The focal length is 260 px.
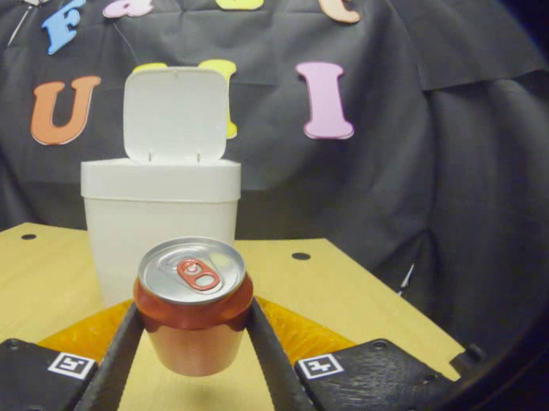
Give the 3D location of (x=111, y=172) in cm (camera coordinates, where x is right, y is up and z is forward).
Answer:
(-17.3, 4.0, 22.7)

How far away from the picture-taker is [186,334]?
0.324 feet

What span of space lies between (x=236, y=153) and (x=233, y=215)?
1.638ft

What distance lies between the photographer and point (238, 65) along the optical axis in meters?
0.705

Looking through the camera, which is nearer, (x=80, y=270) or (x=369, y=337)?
(x=369, y=337)

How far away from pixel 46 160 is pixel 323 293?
99.3cm

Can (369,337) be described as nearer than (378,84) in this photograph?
Yes

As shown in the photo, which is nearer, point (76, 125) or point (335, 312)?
point (335, 312)

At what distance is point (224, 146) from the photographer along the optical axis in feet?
1.427

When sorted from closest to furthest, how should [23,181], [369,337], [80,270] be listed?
[369,337] → [80,270] → [23,181]

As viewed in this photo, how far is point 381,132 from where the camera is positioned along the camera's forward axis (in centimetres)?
77.8

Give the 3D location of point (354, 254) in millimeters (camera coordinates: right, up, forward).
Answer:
(299, -199, 871)

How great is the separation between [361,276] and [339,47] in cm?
81.3

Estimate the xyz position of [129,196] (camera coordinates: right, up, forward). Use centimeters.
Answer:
(-15.6, 1.0, 23.9)

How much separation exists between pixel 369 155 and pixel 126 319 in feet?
2.752

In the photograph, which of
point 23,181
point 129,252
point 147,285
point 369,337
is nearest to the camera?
point 147,285

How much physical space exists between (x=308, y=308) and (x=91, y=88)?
38.98 inches

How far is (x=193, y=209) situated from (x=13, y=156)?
95.1cm

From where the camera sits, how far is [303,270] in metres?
0.609

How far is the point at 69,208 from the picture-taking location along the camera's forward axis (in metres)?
0.654

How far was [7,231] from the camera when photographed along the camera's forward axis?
18.84 inches

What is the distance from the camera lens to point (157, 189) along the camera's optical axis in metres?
0.246

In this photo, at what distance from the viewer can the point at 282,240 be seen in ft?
2.649
